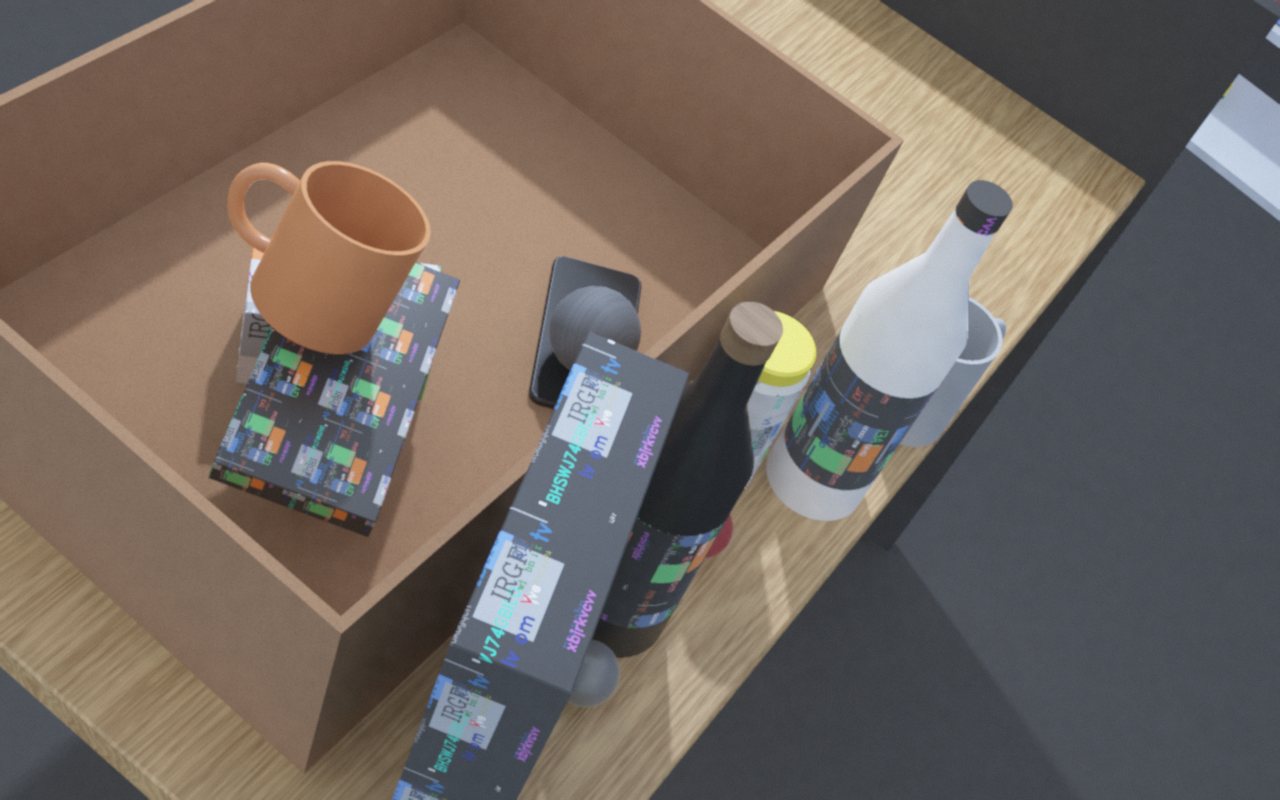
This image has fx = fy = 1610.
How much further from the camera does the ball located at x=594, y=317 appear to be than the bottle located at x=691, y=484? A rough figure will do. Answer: about 22 cm
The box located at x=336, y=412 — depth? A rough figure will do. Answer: about 100 cm
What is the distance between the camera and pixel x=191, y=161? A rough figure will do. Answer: about 119 cm
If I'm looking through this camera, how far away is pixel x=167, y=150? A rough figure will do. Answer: about 115 cm
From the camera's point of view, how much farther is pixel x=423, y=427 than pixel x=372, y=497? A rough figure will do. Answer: about 15 cm
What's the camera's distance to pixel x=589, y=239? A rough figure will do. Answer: about 128 cm
